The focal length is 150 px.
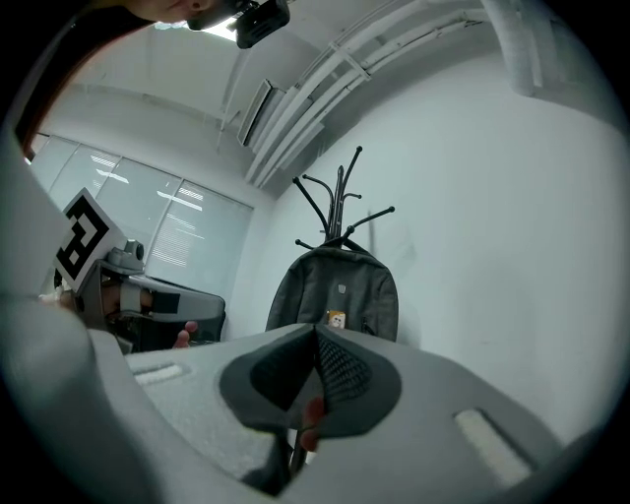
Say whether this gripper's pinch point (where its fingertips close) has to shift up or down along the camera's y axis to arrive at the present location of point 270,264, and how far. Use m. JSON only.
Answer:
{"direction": "down", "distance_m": 0.093}

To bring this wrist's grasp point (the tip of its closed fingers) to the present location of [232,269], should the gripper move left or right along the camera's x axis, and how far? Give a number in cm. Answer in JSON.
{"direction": "left", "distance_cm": 108.2}

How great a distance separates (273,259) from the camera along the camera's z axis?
1601 mm

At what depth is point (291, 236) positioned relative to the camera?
4.598ft

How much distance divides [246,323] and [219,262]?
2.832ft

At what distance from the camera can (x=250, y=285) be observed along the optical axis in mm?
1862

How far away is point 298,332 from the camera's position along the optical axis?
0.309 ft

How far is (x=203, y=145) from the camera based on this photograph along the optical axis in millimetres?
1677

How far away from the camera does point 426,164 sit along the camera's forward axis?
543mm

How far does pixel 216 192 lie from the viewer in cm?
177.6

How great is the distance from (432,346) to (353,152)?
130.0 cm

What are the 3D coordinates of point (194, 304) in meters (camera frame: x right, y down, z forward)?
(-0.122, 0.053, 0.118)

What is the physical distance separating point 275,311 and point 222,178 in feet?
7.754

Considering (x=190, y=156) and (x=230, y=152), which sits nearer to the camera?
(x=190, y=156)

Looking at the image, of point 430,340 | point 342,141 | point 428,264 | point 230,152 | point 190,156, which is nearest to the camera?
point 430,340

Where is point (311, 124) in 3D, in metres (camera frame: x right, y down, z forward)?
(-0.054, -1.303, 1.252)

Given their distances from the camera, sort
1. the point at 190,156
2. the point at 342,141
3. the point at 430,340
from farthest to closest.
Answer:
1. the point at 190,156
2. the point at 342,141
3. the point at 430,340

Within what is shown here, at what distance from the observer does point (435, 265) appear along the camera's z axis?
0.435 m

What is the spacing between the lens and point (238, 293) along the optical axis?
1.745m

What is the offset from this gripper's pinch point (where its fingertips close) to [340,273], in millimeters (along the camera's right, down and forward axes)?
(67, 4, 274)

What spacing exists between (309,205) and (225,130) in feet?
7.132

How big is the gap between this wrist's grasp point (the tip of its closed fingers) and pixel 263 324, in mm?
1483

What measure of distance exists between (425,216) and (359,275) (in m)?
0.403

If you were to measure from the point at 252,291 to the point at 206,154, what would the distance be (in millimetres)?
2189

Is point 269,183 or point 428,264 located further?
point 269,183

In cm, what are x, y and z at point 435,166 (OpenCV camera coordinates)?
(53.0, -37.8, 50.6)

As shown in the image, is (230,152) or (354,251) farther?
(230,152)
